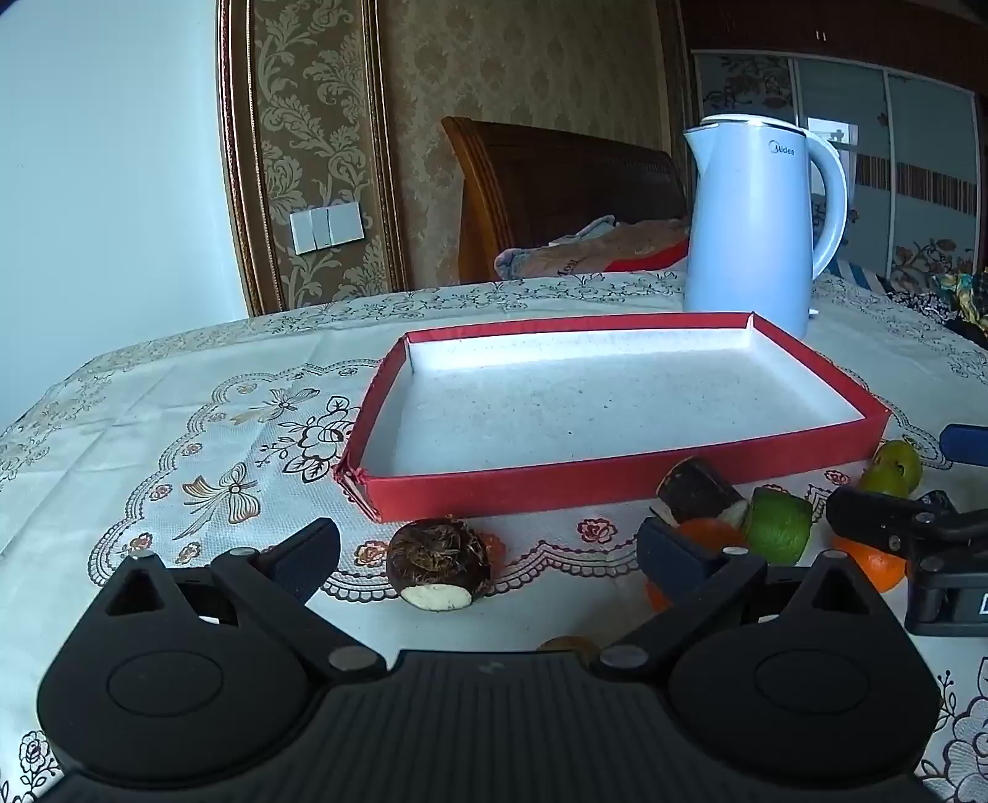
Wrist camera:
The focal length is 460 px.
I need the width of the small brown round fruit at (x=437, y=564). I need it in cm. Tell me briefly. roughly 4.1 cm
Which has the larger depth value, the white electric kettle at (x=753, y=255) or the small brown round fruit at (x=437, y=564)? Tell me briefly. My answer is the white electric kettle.
